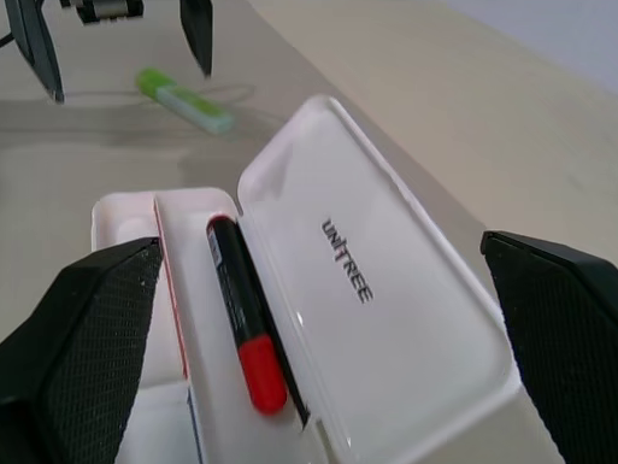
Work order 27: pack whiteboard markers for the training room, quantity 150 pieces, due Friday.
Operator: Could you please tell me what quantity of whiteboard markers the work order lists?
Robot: 150 pieces
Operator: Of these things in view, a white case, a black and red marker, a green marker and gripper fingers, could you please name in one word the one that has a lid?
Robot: Case
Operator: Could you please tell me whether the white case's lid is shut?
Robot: No, the lid of the white case is open.
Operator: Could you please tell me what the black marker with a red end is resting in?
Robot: It is resting in a compartment of the white case.
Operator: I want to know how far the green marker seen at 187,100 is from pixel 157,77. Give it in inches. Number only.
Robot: 2
